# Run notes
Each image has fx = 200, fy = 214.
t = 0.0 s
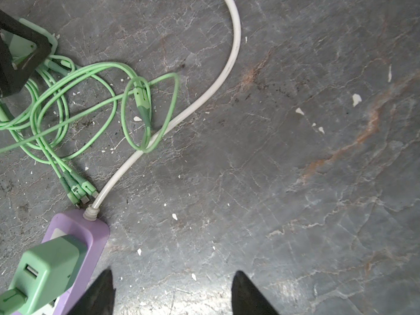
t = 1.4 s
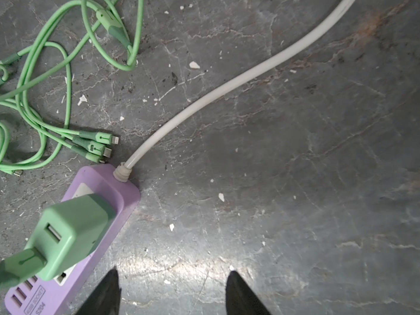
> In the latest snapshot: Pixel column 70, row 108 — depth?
178 millimeters
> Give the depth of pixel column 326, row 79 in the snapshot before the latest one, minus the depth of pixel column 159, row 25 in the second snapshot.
40 millimeters
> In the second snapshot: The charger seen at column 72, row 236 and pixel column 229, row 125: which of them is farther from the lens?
pixel column 229, row 125
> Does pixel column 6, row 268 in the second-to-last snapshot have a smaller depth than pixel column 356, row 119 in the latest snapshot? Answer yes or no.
no
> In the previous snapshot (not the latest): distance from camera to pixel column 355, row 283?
193 millimeters
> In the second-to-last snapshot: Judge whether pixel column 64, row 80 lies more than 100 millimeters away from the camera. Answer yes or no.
yes
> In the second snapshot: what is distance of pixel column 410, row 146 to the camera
162 millimeters
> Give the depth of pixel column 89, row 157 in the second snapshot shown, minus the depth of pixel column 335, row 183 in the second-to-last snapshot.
-32 millimeters
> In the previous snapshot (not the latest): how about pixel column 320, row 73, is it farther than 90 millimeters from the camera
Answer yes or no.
yes
